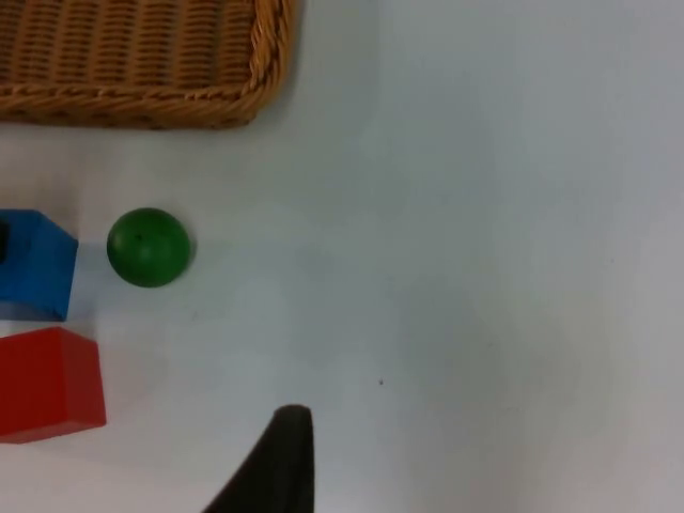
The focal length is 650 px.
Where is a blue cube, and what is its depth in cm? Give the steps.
Pixel: (36, 250)
Edges: (39, 212), (39, 319)
Size in pixels = 319 − 212 = 107 px
True size ≈ 6.1 cm
Distance = focal length × true size ÷ size in pixels = 650 × 6.1 ÷ 107 = 37.1 cm
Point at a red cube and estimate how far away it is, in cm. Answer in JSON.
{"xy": [50, 379], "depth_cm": 31.9}
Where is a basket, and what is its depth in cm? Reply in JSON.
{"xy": [87, 63], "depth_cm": 41.6}
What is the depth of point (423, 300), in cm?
37.5
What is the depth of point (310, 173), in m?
0.40
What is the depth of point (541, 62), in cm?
41.8
